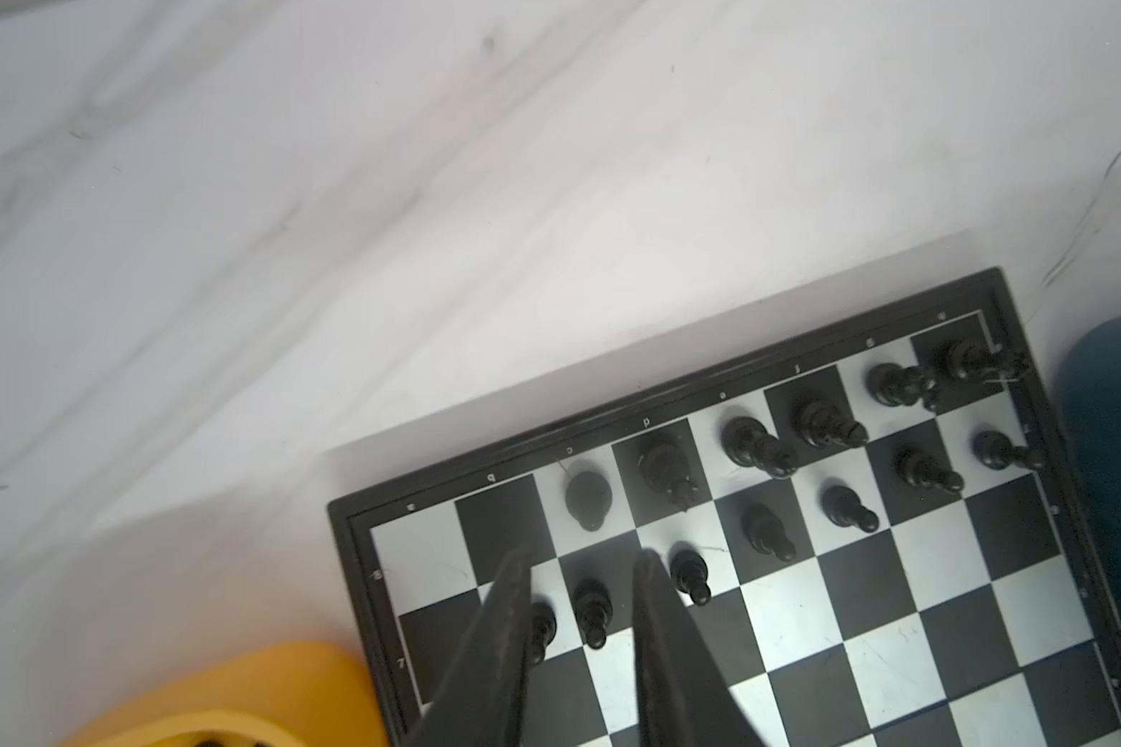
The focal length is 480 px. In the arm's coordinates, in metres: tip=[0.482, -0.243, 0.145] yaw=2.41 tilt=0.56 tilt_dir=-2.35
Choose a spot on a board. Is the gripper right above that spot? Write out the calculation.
Board: pixel (931, 632)
Where the gripper would land: (570, 457)
Error right in the picture ≈ 0.158 m
Error up in the picture ≈ -0.072 m
Picture right, in the arm's axes = (cos(yaw), sin(yaw)) = (cos(2.41), sin(2.41)) = (-0.744, 0.668)
Picture up, in the arm's axes = (-sin(yaw), cos(yaw)) = (-0.668, -0.744)
Move = error right · picture right + error up · picture up = 0.158 · (-0.744, 0.668) + (-0.072) · (-0.668, -0.744) = (-0.069, 0.159) m
Goal = tip + move = (0.482, -0.243) + (-0.069, 0.159) = (0.413, -0.084) m
Distance to move = √((-0.069)² + 0.159²) = 0.173 m
Lined up (within 0.02 m)? 0.173 ≥ 0.02, so no
